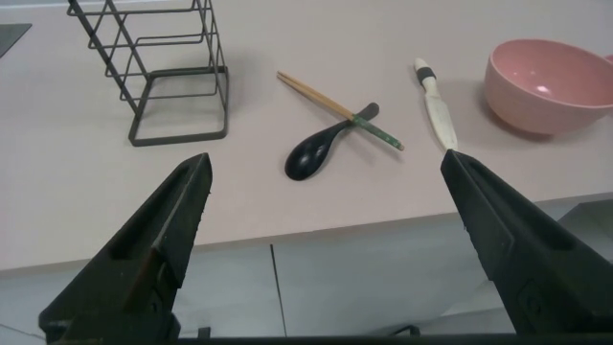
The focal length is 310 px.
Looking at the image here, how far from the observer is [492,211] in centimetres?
9.4

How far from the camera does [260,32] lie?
573mm

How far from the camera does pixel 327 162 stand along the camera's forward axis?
368 millimetres

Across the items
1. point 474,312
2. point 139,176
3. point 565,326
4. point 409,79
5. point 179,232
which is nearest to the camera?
point 565,326

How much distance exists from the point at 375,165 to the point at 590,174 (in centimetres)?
25.4

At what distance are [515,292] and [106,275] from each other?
0.340 feet

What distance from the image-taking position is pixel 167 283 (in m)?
0.086

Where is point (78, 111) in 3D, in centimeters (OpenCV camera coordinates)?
(-30.9, -8.7, 42.5)

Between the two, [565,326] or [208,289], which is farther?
[208,289]

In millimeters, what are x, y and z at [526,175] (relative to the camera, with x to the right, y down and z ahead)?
(256, 0, 363)

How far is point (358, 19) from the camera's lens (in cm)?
61.8

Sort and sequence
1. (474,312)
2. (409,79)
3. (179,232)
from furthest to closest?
1. (474,312)
2. (409,79)
3. (179,232)

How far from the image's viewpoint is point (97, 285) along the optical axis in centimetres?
7.0

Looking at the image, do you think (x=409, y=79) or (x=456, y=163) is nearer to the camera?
(x=456, y=163)

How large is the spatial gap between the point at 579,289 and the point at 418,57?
503mm

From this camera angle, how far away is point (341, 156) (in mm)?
375

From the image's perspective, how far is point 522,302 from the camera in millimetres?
82

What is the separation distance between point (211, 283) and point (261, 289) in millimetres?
85

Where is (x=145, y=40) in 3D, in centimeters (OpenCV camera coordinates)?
(-27.5, -23.2, 53.8)

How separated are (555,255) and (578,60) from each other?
0.475m

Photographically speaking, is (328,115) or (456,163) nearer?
(456,163)

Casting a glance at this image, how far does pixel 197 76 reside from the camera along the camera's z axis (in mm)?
473

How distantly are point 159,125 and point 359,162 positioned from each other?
25.7 centimetres
